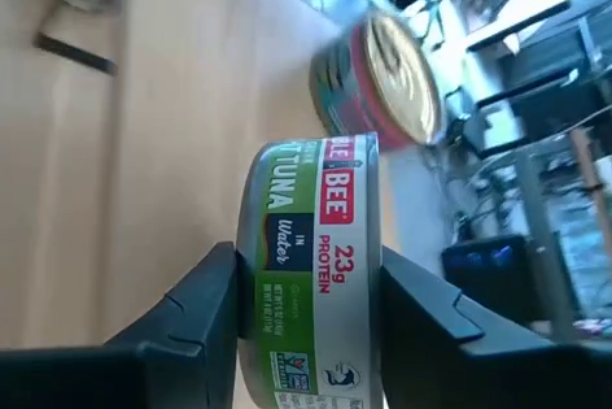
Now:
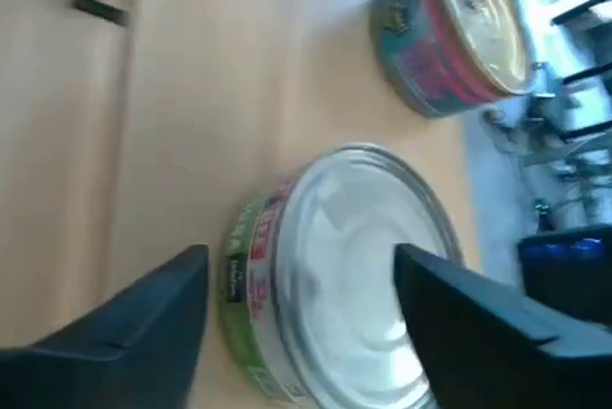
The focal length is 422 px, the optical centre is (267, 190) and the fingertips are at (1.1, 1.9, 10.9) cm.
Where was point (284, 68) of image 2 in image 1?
[243, 116]
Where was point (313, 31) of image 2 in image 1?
[264, 83]
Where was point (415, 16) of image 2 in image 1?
[346, 78]
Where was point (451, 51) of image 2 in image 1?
[374, 108]
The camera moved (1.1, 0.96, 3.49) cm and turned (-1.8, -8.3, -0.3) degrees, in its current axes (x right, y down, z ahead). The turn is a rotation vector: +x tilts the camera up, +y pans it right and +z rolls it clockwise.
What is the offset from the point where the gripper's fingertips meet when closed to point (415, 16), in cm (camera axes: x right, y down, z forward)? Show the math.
Match in image 1: (346, 78)
Lens distortion: small
Without the rotation = (346, 78) rotated by (1.8, 8.3, 0.3) degrees = (413, 60)
Parallax in y = 60 - 16 = 44 px
Pixels from centre = 60 - 190 = -130 px
Depth = (focal length * move down - pixels from centre * move ahead) / parallax = (422 * 0.96 - (-130) * 3.49) / 44 = (405.12 - (-453.7)) / 44 = 858.82 / 44 = 19.5 cm
Right of the camera = (x - centre x) * depth / focal length = (415 - 267) * 19.5 / 422 = 6.8 cm
Down from the camera = (y - centre y) * depth / focal length = (16 - 190) * 19.5 / 422 = -8.0 cm
Offset = (right, down, depth) - fingertips = (6.8, -8.0, 19.5) - (1.1, 1.9, 10.9) = (5.7, -9.9, 8.6) cm
Is that point where the fingertips would close? no
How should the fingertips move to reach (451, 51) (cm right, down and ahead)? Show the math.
Match in image 1: (374, 108)
Lens distortion: small
Without the rotation = (374, 108) rotated by (1.8, 8.3, 0.3) degrees = (444, 90)
Parallax in y = 90 - 51 = 39 px
Pixels from centre = 90 - 190 = -100 px
Depth = (focal length * move down - pixels from centre * move ahead) / parallax = (422 * 0.96 - (-100) * 3.49) / 39 = (405.12 - (-349)) / 39 = 754.12 / 39 = 19.3 cm
Right of the camera = (x - centre x) * depth / focal length = (451 - 267) * 19.3 / 422 = 8.4 cm
Down from the camera = (y - centre y) * depth / focal length = (51 - 190) * 19.3 / 422 = -6.4 cm
Offset = (right, down, depth) - fingertips = (8.4, -6.4, 19.3) - (1.1, 1.9, 10.9) = (7.3, -8.3, 8.4) cm
Is that point where the fingertips would close? no
